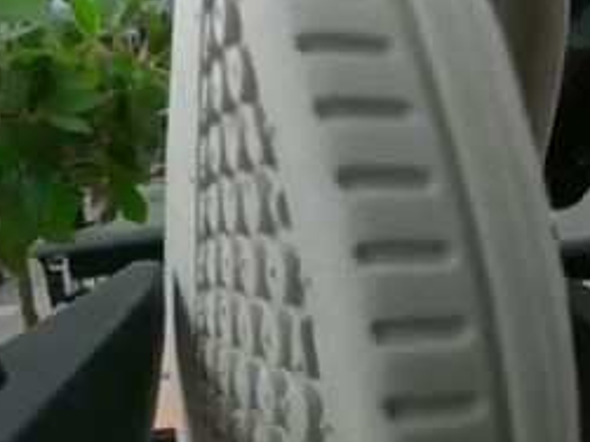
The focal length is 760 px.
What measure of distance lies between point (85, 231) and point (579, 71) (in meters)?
0.944

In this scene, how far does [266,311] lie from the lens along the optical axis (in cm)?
6.7

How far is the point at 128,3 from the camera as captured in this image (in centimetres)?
47.1

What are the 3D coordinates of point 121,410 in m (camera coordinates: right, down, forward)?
(-0.019, 0.020, 0.083)

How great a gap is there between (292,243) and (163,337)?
44 mm

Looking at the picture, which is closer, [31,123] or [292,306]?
[292,306]

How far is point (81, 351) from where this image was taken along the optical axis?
7.6 centimetres

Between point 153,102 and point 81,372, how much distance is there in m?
0.406

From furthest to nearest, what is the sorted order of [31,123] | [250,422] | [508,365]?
[31,123], [250,422], [508,365]

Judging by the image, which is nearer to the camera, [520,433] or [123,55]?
[520,433]

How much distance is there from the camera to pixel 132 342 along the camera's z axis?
0.086 meters

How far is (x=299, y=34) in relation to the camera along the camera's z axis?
58mm

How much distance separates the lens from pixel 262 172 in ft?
0.215

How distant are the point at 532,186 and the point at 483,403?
0.016 metres

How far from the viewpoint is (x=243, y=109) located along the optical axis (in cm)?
6.7

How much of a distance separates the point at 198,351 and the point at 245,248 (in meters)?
0.026

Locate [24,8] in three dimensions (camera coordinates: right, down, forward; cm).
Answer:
(-16.1, -12.7, 44.0)

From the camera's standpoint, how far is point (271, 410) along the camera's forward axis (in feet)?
0.227

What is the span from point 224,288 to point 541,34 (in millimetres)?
48

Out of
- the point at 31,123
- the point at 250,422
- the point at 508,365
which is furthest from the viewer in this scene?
the point at 31,123

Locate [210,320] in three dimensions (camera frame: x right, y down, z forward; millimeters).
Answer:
(-9, 11, 85)

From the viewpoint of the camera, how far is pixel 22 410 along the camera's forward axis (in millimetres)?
65
